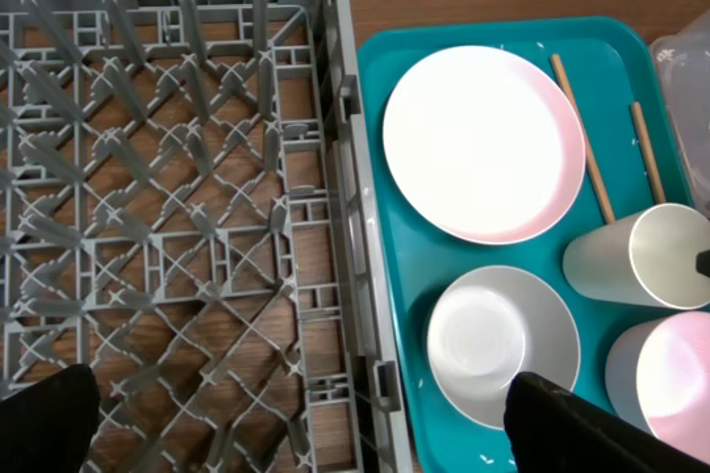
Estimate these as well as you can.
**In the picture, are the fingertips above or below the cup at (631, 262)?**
Below

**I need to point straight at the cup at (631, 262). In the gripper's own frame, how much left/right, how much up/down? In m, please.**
Right 0.230 m, then down 0.073 m

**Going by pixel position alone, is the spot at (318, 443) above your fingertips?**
No

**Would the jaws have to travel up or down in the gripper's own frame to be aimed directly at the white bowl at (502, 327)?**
Down

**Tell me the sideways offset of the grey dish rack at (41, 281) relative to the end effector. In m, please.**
Left 0.192 m

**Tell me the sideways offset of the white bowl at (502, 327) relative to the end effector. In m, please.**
Right 0.167 m

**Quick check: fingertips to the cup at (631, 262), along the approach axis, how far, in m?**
0.189 m

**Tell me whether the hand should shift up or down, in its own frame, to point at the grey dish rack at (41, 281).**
Down

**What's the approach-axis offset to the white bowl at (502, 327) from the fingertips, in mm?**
217 mm

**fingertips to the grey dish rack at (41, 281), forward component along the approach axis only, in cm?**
19.4 cm

